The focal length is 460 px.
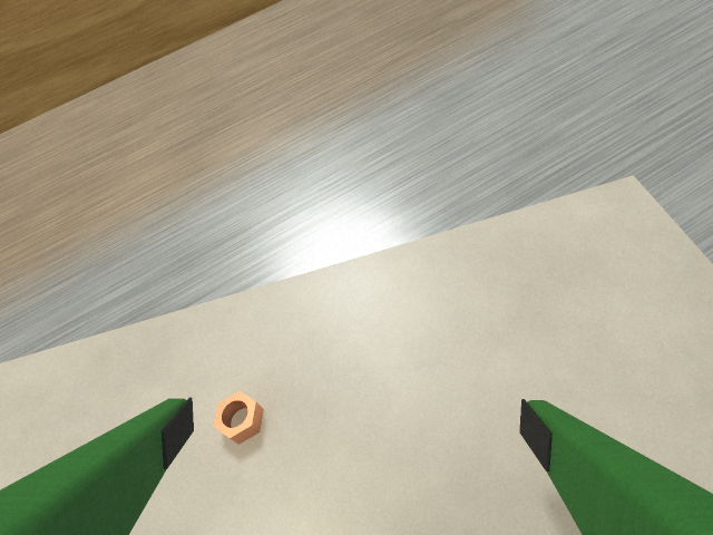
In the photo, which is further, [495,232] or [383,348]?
[495,232]

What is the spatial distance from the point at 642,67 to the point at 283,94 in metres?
0.226

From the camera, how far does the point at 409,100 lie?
0.295m

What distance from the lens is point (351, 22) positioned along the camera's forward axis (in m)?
0.375

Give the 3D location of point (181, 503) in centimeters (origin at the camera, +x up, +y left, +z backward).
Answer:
(-8.7, 6.5, -17.2)

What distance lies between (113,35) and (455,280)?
62.2 cm

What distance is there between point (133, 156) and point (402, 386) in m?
0.259

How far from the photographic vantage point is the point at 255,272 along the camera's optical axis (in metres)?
0.236

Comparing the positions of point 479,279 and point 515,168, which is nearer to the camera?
point 479,279

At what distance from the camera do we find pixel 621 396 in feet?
0.530

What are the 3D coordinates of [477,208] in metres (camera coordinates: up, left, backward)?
(0.029, -0.060, -0.230)

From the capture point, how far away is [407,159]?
26.2 centimetres

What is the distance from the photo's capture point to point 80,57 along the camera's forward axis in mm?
604

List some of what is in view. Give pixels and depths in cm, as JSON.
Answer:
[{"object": "nut", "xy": [231, 410], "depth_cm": 18.6}]

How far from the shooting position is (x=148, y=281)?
249mm

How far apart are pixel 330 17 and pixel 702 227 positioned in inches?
12.60

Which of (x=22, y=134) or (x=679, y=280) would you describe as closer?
(x=679, y=280)

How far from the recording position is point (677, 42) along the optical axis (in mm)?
272
